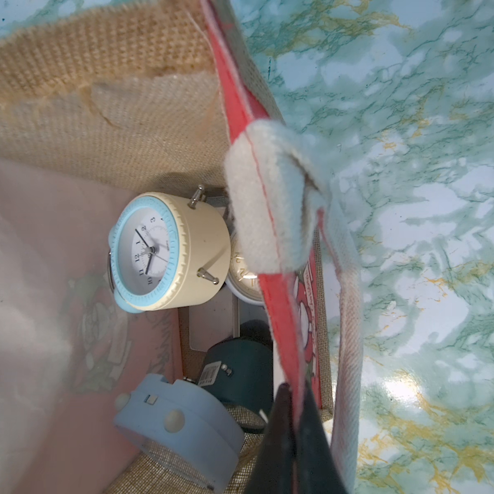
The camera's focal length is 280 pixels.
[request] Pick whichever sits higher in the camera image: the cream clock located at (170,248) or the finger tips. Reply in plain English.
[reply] In the camera image, the cream clock located at (170,248) appears higher than the finger tips.
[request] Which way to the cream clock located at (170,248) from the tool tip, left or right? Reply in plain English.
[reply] To line up with the cream clock located at (170,248), the gripper must shift left.
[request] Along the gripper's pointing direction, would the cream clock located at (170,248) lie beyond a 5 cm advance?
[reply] yes
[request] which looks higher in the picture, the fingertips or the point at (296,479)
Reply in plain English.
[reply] The fingertips are higher in the picture.
